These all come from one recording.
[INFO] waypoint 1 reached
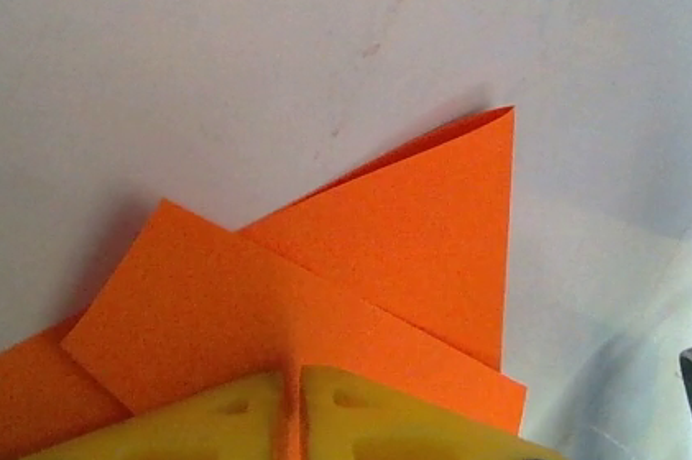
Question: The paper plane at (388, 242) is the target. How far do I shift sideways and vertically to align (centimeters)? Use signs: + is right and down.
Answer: +1.6, -1.7

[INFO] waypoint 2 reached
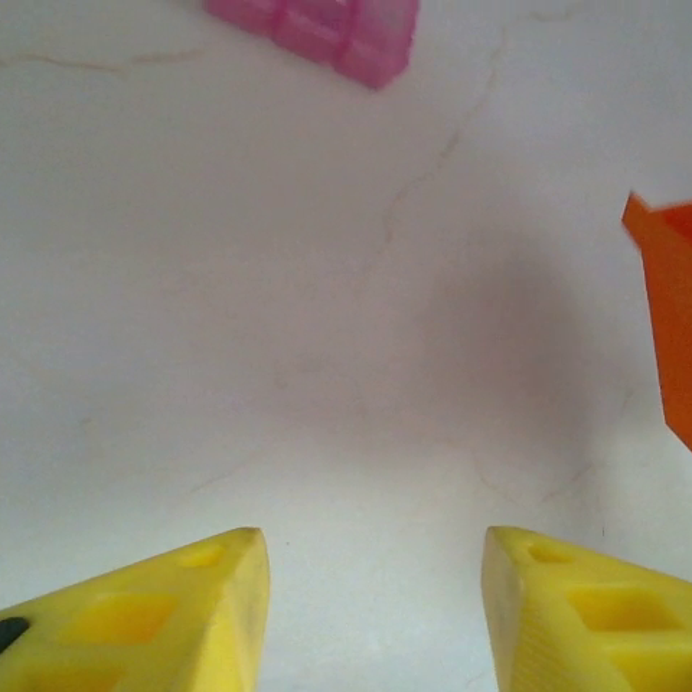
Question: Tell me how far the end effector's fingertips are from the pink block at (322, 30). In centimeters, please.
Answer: 21.7

